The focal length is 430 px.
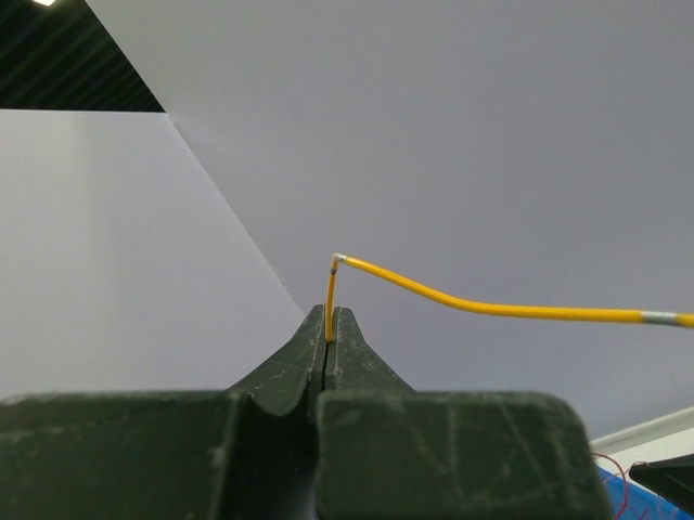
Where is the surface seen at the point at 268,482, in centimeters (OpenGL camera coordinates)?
(-1.0, -2.7, -5.2)

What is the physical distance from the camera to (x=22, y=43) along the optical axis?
7.120ft

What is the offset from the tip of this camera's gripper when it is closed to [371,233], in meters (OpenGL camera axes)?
(0.042, 0.072, -0.581)

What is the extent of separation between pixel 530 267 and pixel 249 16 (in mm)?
588

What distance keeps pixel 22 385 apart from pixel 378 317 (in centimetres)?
56.0

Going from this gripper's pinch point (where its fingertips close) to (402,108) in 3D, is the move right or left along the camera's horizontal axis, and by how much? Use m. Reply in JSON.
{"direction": "right", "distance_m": 0.086}

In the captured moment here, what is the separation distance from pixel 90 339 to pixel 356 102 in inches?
18.99

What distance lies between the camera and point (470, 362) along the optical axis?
0.793 meters

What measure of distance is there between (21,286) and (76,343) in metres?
0.064

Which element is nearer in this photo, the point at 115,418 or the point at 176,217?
the point at 115,418

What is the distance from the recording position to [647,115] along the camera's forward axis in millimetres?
613

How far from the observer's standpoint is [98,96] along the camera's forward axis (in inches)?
103.41

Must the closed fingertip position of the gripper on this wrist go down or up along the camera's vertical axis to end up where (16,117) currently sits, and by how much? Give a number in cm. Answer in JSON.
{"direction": "up", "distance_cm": 16.9}

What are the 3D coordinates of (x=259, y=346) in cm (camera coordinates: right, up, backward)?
(-13.1, -11.6, -61.4)

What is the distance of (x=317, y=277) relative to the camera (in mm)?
773

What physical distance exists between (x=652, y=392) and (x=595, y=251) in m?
0.300

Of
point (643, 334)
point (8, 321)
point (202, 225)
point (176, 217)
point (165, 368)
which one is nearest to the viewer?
point (8, 321)

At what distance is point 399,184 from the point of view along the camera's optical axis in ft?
2.274

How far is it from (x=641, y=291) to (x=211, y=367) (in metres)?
0.687

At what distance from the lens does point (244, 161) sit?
2.334 feet

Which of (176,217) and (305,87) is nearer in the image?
(176,217)

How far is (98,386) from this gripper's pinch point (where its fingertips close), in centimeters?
31.5

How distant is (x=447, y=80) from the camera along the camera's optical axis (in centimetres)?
62.4

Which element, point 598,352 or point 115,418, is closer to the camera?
point 115,418

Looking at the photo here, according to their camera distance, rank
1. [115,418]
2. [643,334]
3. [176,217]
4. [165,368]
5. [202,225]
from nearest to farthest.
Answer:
[115,418], [165,368], [176,217], [202,225], [643,334]

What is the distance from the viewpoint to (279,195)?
726 mm

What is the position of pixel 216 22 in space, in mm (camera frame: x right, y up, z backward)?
(-198, 361, -621)
